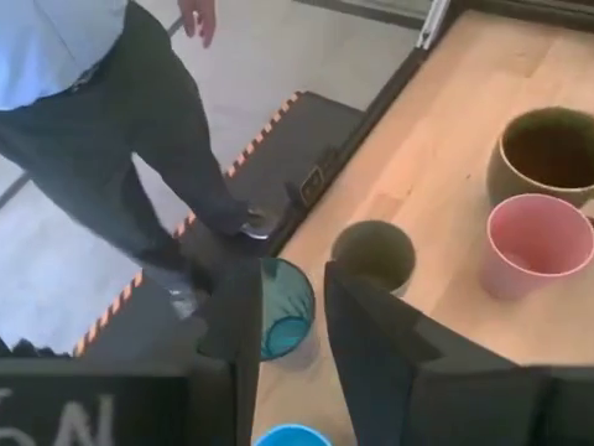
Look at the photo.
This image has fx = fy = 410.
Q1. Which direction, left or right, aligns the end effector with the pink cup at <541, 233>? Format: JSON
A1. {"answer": "right"}

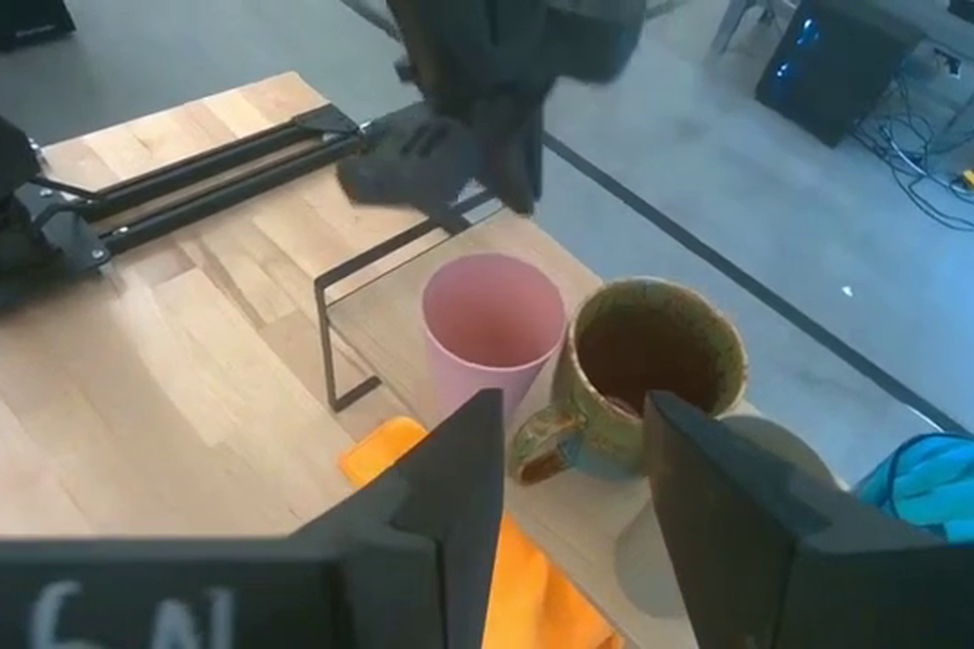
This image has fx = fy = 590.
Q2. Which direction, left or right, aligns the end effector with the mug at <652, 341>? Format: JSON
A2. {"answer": "right"}

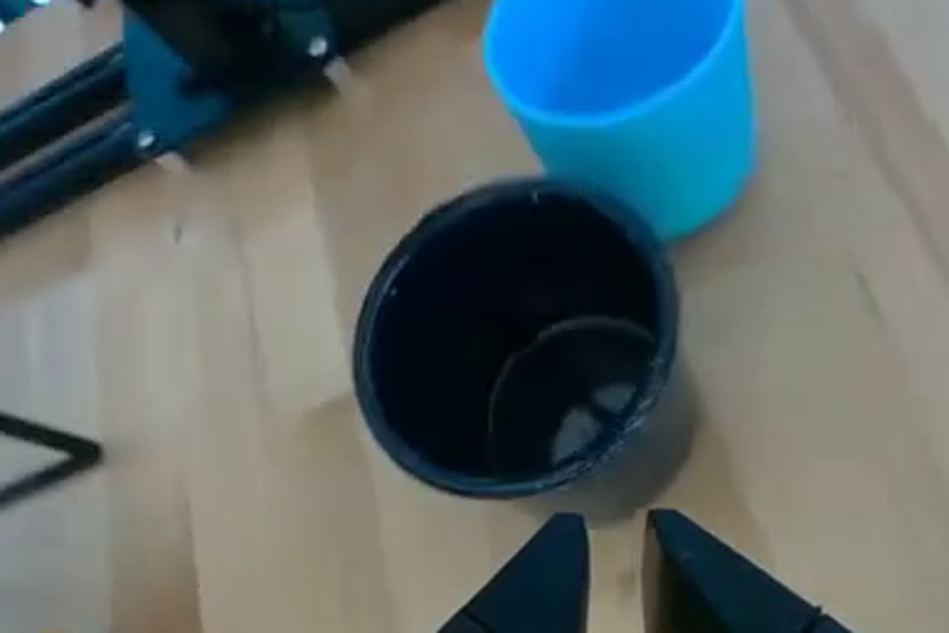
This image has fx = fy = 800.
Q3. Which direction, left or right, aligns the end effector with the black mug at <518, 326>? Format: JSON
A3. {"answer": "left"}

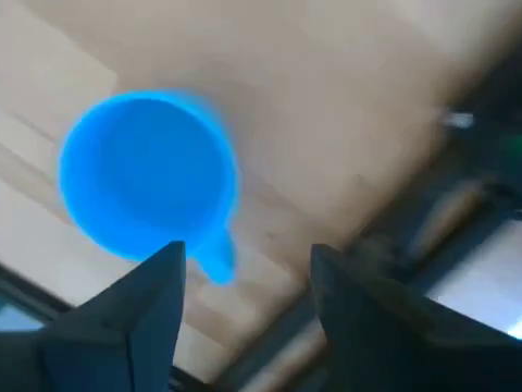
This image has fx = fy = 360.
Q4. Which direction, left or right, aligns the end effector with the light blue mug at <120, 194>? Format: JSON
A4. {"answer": "left"}

